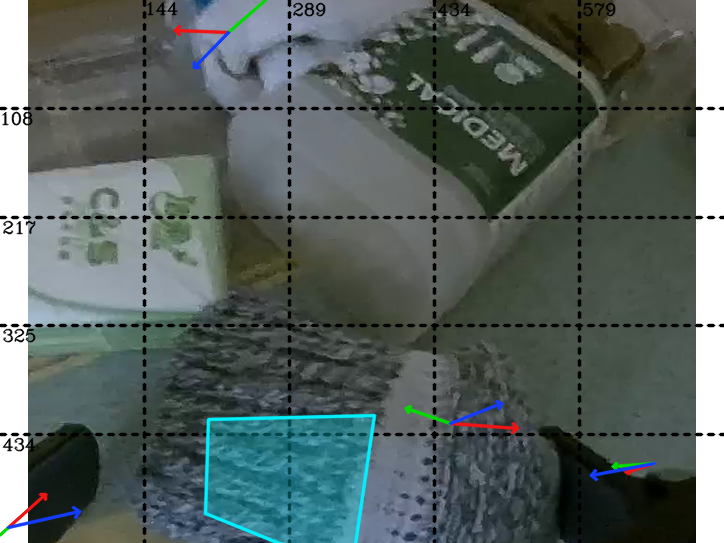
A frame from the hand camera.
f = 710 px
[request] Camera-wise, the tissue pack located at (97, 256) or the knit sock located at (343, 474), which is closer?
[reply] the knit sock
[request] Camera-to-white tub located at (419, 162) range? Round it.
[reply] 6 inches
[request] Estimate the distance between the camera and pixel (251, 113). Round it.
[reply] 6 inches
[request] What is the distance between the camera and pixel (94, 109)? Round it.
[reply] 7 inches
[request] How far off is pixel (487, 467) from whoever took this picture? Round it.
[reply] 5 inches
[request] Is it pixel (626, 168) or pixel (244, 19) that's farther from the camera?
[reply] pixel (626, 168)
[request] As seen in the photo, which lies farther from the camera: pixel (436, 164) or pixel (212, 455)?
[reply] pixel (436, 164)
